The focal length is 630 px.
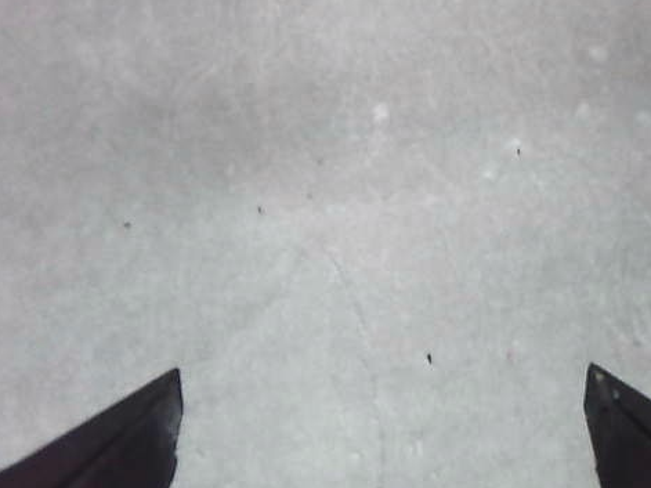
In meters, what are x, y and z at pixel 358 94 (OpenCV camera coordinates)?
(0.019, -0.084, 0.352)

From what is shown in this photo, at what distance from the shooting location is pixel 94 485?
0.317 ft

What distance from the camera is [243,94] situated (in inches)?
14.10

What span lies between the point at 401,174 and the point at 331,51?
8.0cm

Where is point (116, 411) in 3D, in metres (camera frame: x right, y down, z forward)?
(-0.035, 0.028, 0.111)

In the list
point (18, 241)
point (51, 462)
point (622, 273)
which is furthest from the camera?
point (18, 241)

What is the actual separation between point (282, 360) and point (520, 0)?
0.24 meters

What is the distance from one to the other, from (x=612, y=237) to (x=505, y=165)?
0.236 ft

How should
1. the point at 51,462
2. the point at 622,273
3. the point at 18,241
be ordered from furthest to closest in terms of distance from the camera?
the point at 18,241
the point at 622,273
the point at 51,462

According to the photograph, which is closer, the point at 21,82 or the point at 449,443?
the point at 449,443

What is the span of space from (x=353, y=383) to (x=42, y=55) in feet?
0.83

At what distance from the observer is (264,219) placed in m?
0.35

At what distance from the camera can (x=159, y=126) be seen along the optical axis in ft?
1.19

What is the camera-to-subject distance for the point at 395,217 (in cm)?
34.8

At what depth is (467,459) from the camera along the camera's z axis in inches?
13.39

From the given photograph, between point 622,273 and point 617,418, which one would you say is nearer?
point 617,418

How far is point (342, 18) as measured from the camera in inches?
13.96

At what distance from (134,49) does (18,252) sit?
0.13 m

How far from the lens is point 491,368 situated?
341 millimetres

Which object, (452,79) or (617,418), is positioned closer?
(617,418)

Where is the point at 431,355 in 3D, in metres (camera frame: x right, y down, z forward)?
(0.059, 0.062, 0.344)

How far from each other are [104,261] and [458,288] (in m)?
0.20

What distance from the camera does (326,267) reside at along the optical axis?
35.1 cm
